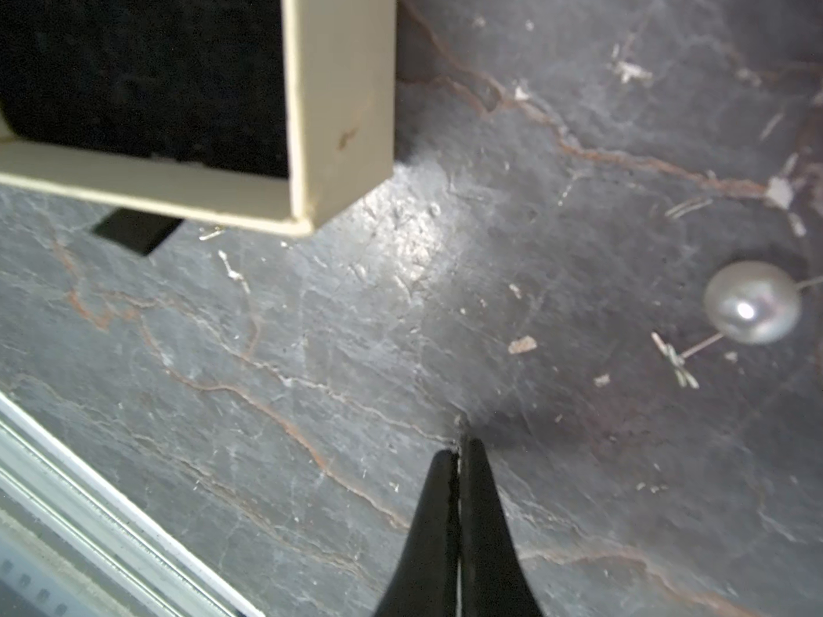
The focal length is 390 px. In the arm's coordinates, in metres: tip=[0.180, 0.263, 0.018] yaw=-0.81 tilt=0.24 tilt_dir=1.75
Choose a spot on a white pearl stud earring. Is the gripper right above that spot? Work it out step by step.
White pearl stud earring: at (752, 302)
Where the gripper would land: (462, 451)
Error right in the picture: about 0.051 m
Error up in the picture: about 0.052 m
Picture right, in the arm's axes = (cos(yaw), sin(yaw)) = (cos(-0.81), sin(-0.81)) = (0.689, -0.724)
Picture up, in the arm's axes = (-sin(yaw), cos(yaw)) = (0.724, 0.689)
Move = error right * picture right + error up * picture up = 0.051 * (0.689, -0.724) + 0.052 * (0.724, 0.689) = (0.073, -0.001) m
New position = tip + move = (0.180, 0.263) + (0.073, -0.001) = (0.253, 0.262) m
Length of the move = sqrt(0.073^2 + (-0.001)^2) = 0.073 m
Lined up (within 0.02 m)? 0.073 >= 0.02, so no
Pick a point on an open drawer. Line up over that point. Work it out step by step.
Open drawer: at (339, 73)
Where the gripper would land: (462, 451)
Error right in the picture: about -0.013 m
Error up in the picture: about 0.084 m
Picture right, in the arm's axes = (cos(yaw), sin(yaw)) = (cos(-0.81), sin(-0.81)) = (0.689, -0.724)
Picture up, in the arm's axes = (-sin(yaw), cos(yaw)) = (0.724, 0.689)
Move = error right * picture right + error up * picture up = -0.013 * (0.689, -0.724) + 0.084 * (0.724, 0.689) = (0.052, 0.067) m
New position = tip + move = (0.180, 0.263) + (0.052, 0.067) = (0.232, 0.330) m
Length of the move = sqrt(0.052^2 + 0.067^2) = 0.085 m
Already lined up (within 0.02 m)? 0.085 >= 0.02, so no
